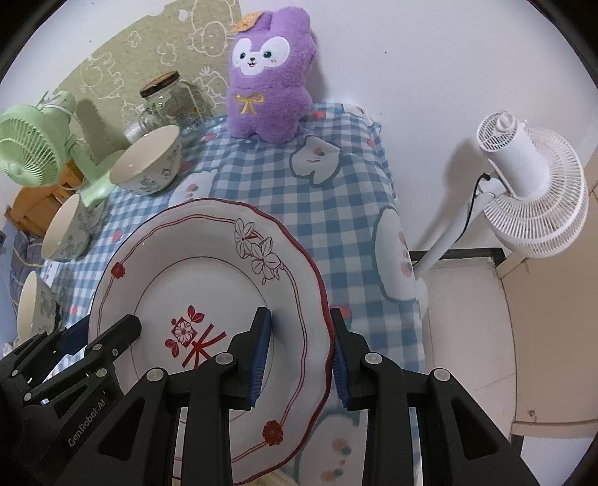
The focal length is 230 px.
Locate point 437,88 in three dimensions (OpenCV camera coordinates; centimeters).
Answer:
(26.9, -32.4, 29.2)

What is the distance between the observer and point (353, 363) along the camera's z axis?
7.5 cm

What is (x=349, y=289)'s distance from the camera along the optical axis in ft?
0.649

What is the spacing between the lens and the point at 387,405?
0.176 ft

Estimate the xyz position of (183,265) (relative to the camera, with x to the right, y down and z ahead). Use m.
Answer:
(-0.080, 0.006, 0.148)

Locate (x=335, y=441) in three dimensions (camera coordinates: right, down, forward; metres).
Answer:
(0.031, 0.147, 0.138)

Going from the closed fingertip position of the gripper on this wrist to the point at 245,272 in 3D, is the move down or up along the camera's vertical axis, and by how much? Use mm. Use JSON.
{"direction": "up", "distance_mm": 27}

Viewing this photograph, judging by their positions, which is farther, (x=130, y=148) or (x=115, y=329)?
(x=130, y=148)

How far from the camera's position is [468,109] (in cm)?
31.1

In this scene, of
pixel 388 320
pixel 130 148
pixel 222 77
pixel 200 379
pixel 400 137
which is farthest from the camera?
pixel 400 137

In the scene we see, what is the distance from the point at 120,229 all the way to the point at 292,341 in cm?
33.1

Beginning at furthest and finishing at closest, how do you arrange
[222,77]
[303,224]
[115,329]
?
[222,77], [303,224], [115,329]

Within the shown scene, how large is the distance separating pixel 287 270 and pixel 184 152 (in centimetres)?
34.8

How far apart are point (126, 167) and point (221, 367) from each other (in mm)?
355

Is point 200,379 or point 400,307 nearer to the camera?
point 200,379

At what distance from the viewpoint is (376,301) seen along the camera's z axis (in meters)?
0.189

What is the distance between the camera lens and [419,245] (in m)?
0.827

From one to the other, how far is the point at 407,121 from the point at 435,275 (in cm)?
77.2

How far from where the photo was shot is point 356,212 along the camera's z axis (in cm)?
23.1

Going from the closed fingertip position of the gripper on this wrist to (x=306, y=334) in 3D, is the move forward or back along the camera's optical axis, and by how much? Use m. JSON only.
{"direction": "back", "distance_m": 0.031}

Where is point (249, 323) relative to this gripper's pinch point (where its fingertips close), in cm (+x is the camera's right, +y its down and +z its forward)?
(-2.8, 0.2, -0.2)

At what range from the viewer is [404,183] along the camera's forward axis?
1.769 feet

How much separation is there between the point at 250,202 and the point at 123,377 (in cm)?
21.9

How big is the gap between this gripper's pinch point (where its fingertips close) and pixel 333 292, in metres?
0.076

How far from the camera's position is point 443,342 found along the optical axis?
2.572 feet

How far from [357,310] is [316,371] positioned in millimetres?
109

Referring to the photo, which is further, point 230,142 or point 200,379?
point 230,142
